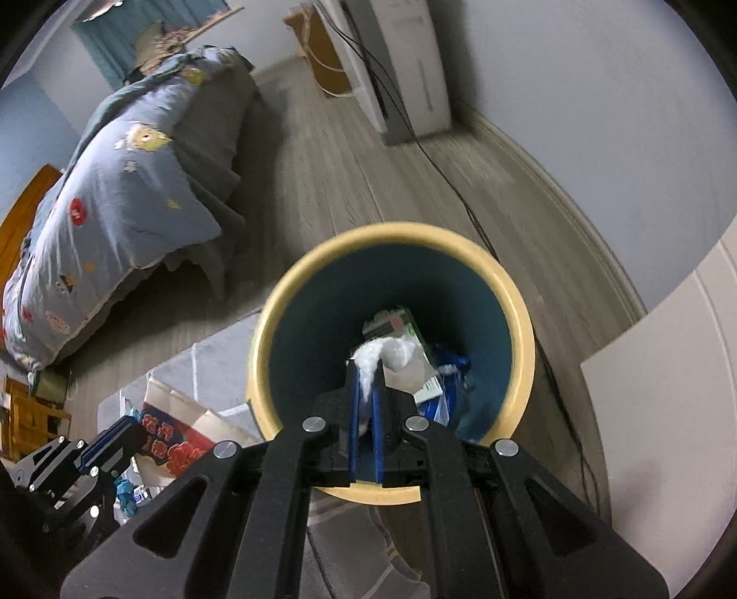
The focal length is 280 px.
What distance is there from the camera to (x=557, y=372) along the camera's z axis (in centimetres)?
39.2

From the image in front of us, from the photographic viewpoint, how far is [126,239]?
0.46 meters

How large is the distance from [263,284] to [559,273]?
0.67 m

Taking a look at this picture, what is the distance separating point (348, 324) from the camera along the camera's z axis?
387mm

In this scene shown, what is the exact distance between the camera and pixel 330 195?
75.0cm

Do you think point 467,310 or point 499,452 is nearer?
point 499,452

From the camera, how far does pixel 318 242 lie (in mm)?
678

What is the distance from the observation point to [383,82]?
59.0 cm

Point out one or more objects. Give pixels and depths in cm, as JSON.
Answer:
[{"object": "bin", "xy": [392, 240], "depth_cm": 28.5}]

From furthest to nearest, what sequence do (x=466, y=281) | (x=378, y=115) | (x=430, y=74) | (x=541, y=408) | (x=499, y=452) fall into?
(x=378, y=115) > (x=430, y=74) > (x=541, y=408) > (x=466, y=281) > (x=499, y=452)

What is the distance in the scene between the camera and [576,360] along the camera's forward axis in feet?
1.27

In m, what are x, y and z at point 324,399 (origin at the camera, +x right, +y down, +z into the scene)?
(-0.014, 0.035, 0.096)

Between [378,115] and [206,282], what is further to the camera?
[206,282]

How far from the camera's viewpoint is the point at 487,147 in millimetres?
668

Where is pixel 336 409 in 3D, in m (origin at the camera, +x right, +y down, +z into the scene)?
(-0.010, 0.036, 0.090)

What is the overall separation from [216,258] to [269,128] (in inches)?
35.65

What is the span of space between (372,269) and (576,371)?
395mm

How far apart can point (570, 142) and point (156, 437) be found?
2.206 ft
